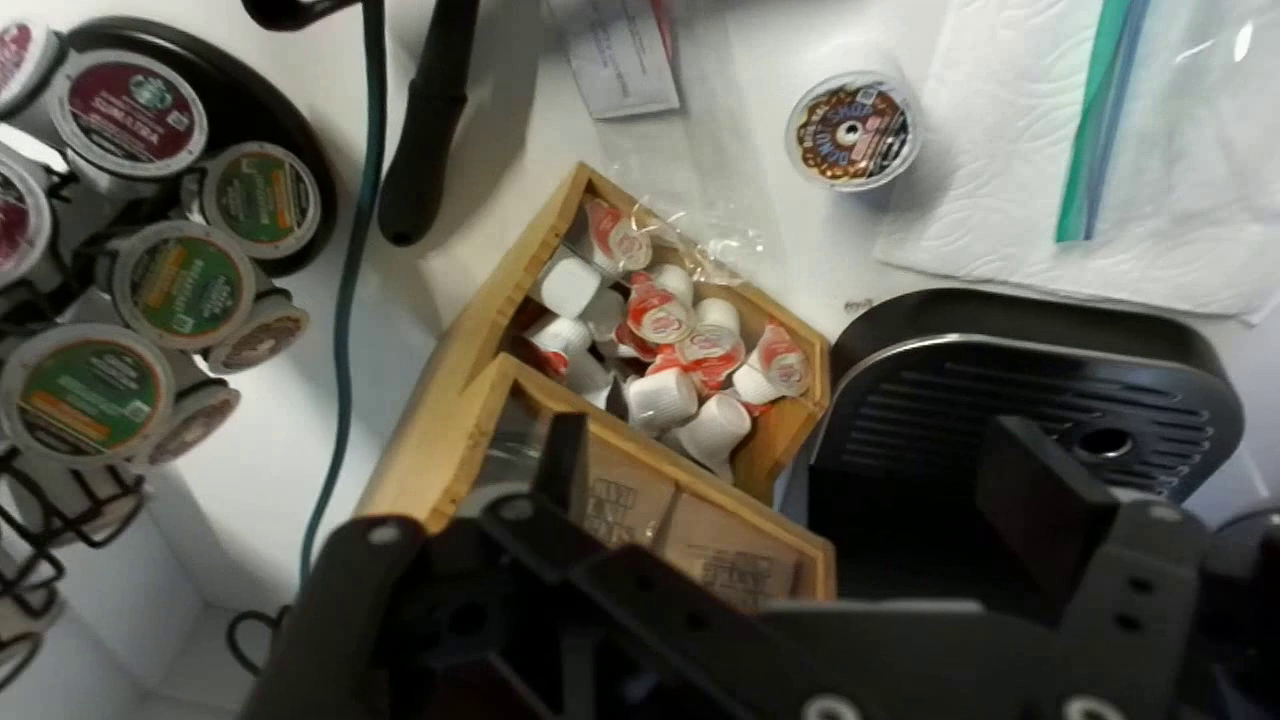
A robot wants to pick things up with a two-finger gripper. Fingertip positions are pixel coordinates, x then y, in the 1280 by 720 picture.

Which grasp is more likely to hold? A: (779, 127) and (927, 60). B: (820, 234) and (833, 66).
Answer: A

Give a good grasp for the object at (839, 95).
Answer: [[762, 107], [944, 86]]

